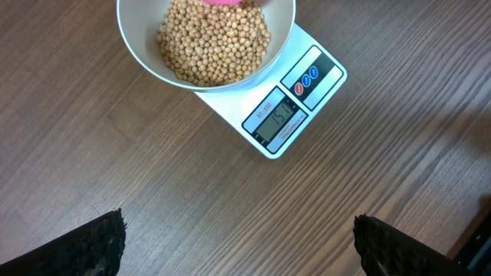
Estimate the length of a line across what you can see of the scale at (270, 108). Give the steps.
Real size ≈ 15.0 cm
Edges: (234, 127), (314, 39)
Size in pixels = √((314 - 234)² + (127 - 39)²) = 119 px
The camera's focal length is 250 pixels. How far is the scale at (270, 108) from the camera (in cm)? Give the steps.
Distance = focal length · real size / size in pixels = 250 · 15.0 / 119 = 31.5 cm
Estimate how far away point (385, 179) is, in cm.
31.7
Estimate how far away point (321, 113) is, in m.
0.32
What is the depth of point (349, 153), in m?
0.32
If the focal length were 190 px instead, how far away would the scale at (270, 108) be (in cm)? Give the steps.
Distance = focal length · real size / size in pixels = 190 · 15.0 / 119 = 23.9 cm
